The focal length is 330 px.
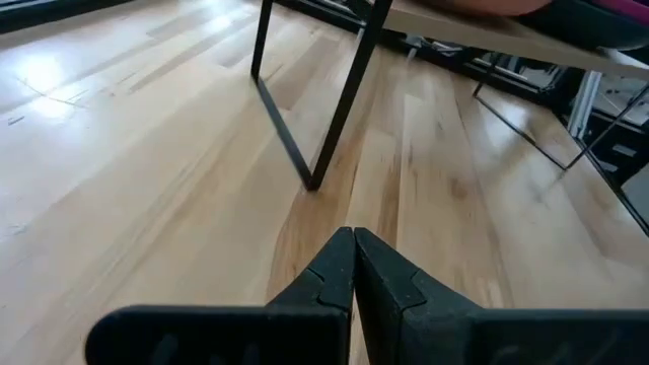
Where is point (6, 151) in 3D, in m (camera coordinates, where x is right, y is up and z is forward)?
(-0.218, 0.023, 0.221)

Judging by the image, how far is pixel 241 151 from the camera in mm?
293

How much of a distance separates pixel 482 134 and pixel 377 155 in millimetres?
215

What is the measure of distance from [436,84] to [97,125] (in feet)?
1.66

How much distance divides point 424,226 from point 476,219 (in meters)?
0.07

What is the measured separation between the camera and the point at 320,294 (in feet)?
0.20

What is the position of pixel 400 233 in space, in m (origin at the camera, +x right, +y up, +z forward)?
(0.061, -0.041, 0.274)

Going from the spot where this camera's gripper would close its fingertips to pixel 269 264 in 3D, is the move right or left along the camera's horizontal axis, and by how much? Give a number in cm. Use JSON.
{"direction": "left", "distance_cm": 4.8}

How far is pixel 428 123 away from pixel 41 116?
0.41m

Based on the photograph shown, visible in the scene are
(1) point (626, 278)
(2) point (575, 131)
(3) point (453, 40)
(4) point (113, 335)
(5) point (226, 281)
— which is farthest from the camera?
(2) point (575, 131)

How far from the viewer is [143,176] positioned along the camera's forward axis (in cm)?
24.0

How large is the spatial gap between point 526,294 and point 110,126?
0.37 meters

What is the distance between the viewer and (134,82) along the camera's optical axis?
12.65 inches

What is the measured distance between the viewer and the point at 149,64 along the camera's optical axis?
1.161ft

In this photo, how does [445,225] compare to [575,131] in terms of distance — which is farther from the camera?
[575,131]

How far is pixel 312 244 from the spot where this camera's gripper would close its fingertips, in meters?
0.13

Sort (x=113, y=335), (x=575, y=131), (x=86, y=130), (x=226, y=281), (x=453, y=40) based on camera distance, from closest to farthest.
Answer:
(x=113, y=335)
(x=226, y=281)
(x=453, y=40)
(x=86, y=130)
(x=575, y=131)

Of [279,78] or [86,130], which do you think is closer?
[86,130]

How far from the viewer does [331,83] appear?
452 millimetres

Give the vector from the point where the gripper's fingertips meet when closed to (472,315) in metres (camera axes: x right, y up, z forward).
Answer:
(0.007, 0.003, -0.070)

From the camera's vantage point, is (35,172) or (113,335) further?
(35,172)

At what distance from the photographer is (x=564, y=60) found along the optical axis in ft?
0.95

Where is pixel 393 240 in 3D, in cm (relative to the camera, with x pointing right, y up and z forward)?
(5.4, -4.5, 26.6)

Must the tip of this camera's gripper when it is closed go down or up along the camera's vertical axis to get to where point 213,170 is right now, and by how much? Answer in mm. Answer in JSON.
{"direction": "up", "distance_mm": 31}

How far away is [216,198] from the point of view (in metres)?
0.24

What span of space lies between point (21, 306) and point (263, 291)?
119 mm

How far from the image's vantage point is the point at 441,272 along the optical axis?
256mm
